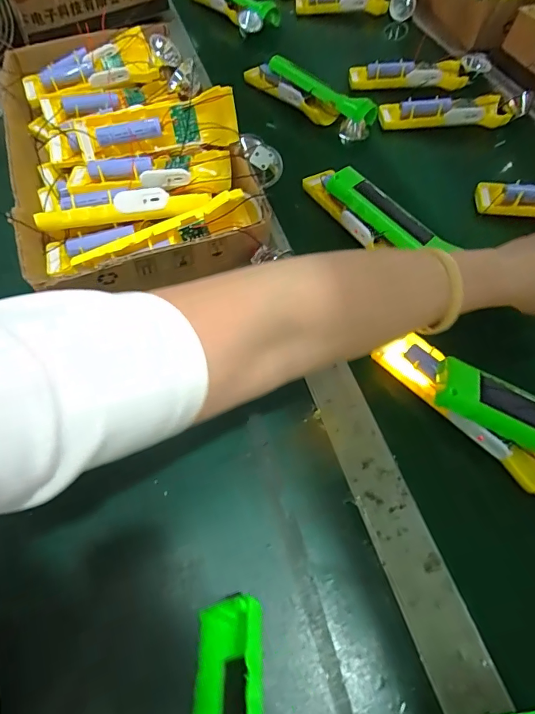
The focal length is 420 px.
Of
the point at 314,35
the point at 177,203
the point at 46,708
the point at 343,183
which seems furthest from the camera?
the point at 314,35

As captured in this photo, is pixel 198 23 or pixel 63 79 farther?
pixel 198 23

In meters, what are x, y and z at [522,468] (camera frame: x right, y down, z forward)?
(0.182, 0.080, 0.320)

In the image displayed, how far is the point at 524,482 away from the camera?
319 mm

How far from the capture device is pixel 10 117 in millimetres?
490

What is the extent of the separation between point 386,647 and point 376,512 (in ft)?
0.26

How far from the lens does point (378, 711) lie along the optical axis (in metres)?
0.26

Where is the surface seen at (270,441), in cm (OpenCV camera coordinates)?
(0.1, 6.6, 33.9)

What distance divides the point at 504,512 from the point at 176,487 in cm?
25.9

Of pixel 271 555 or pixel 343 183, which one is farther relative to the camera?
pixel 343 183

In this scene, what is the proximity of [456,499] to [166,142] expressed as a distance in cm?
43.0

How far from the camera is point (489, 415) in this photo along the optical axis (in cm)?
31.5

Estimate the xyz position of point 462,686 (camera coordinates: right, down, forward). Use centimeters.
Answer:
(11.5, 19.6, 26.9)

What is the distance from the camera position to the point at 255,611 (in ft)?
0.83

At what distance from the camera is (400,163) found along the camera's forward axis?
60.6 cm

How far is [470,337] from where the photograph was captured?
0.45 m

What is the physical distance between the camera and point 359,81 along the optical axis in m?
0.61

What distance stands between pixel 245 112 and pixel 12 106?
1.091 feet

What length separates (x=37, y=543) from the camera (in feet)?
0.91

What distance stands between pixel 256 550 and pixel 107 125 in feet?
1.35

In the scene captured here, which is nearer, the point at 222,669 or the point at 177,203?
the point at 222,669

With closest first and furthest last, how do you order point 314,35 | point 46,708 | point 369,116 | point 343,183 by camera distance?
point 46,708 < point 343,183 < point 369,116 < point 314,35

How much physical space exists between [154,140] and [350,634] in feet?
1.47
